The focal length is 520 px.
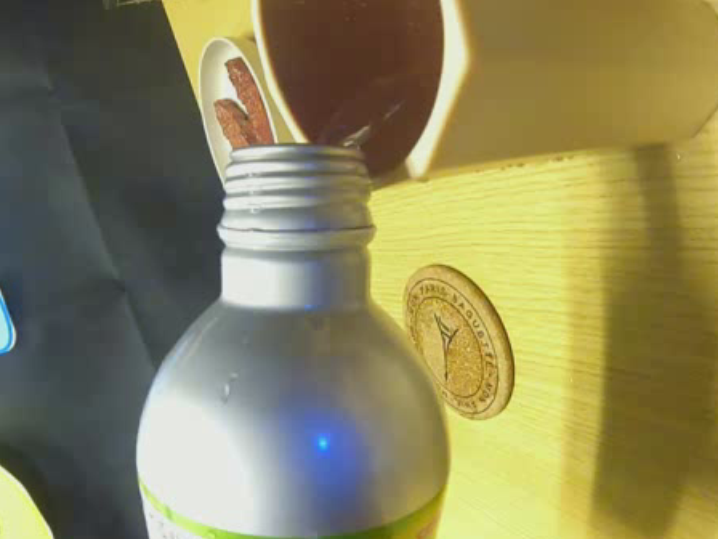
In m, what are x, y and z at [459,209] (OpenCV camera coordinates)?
(0.053, -0.038, 0.275)

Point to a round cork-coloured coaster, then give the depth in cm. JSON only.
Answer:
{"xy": [459, 342], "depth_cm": 30.3}

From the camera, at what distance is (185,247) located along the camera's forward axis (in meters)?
0.673

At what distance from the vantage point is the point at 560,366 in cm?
23.7

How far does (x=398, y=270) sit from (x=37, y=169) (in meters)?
0.548

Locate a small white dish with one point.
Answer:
(236, 105)

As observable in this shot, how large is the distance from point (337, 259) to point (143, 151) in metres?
0.668

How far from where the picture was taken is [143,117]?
66.7 cm

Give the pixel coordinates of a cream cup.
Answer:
(568, 56)

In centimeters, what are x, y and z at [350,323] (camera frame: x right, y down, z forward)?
(-0.2, 1.1, 9.2)

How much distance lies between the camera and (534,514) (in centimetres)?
27.5

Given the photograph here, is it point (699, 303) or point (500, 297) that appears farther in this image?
point (500, 297)

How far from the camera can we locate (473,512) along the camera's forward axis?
34.2cm

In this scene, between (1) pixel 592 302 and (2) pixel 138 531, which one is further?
(2) pixel 138 531

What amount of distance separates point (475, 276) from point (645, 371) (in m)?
0.111

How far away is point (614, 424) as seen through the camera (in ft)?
0.686

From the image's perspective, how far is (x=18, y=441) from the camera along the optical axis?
567mm

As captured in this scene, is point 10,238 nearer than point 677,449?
No

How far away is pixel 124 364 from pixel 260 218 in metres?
0.632

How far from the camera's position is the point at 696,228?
6.11 inches

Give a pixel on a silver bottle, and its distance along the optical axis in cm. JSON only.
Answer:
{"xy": [292, 433], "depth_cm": 7.7}
